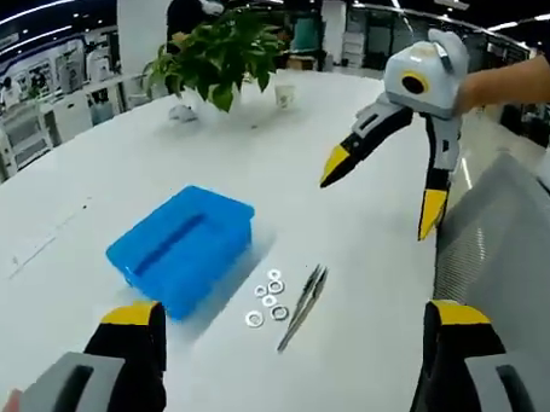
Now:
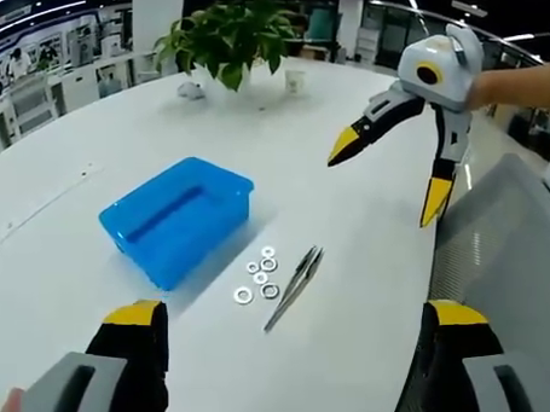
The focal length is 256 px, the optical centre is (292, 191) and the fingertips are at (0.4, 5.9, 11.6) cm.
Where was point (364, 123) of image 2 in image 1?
[353, 140]
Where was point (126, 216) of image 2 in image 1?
[132, 250]
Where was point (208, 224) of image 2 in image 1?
[212, 251]
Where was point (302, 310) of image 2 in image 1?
[311, 330]
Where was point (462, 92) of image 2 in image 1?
[450, 98]
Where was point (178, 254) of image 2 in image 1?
[185, 283]
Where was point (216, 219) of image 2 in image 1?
[220, 245]
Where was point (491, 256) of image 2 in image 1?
[489, 258]
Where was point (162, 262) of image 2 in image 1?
[170, 293]
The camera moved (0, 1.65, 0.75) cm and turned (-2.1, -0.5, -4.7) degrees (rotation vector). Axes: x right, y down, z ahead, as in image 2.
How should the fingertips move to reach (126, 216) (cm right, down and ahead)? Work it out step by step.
Match in image 1: (132, 250)
Lens distortion: too large to triangulate
Depth: about 27.1 cm
Right of the camera: about -20.9 cm
Down from the camera: about 3.2 cm
From the fingertips = (right, down, depth) - fingertips = (-20.9, 3.2, 27.1) - (0.4, 5.9, 11.6) = (-21.3, -2.7, 15.5) cm
Would closing now pinch that exact spot? no
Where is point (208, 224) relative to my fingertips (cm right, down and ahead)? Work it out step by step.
Match in image 1: (212, 251)
Lens distortion: too large to triangulate
Depth: about 26.0 cm
Right of the camera: about -9.0 cm
Down from the camera: about 3.5 cm
From the fingertips = (right, down, depth) - fingertips = (-9.0, 3.5, 26.0) - (0.4, 5.9, 11.6) = (-9.4, -2.4, 14.4) cm
Would closing now pinch that exact spot? no
